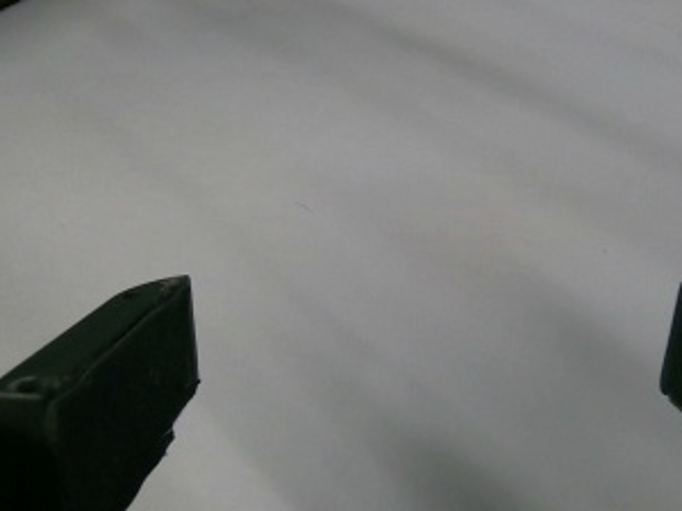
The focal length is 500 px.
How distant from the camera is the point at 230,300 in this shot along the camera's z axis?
19.0 cm

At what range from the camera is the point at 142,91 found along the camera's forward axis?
27.1cm

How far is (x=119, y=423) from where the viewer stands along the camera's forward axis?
68 mm

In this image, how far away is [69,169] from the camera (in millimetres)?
245

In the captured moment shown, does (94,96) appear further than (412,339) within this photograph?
Yes

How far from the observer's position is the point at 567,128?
8.51 inches

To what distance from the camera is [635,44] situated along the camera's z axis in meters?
0.24

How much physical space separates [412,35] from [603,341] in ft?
0.63

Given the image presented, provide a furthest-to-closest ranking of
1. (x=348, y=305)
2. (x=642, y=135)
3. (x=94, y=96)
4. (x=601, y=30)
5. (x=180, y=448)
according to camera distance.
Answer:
(x=94, y=96) > (x=601, y=30) > (x=642, y=135) > (x=348, y=305) > (x=180, y=448)

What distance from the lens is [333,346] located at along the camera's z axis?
173 millimetres

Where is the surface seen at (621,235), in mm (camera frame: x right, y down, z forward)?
(108, -8, 182)

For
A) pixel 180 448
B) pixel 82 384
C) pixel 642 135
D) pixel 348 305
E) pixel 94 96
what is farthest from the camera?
pixel 94 96

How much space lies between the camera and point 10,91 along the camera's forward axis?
28.7cm

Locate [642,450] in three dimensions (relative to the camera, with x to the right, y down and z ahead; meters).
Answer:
(0.089, 0.058, 0.139)

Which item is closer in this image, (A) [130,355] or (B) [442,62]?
(A) [130,355]

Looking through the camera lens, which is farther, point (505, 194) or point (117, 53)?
point (117, 53)

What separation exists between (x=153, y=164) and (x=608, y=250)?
201 millimetres

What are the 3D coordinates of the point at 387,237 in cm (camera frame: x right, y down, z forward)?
(1.9, -0.7, 19.6)

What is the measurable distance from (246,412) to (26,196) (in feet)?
0.51

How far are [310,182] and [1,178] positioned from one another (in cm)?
15.2

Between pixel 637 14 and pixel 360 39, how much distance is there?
0.498 ft

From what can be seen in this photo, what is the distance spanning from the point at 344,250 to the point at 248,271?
3.8cm

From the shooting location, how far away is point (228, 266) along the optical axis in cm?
19.9
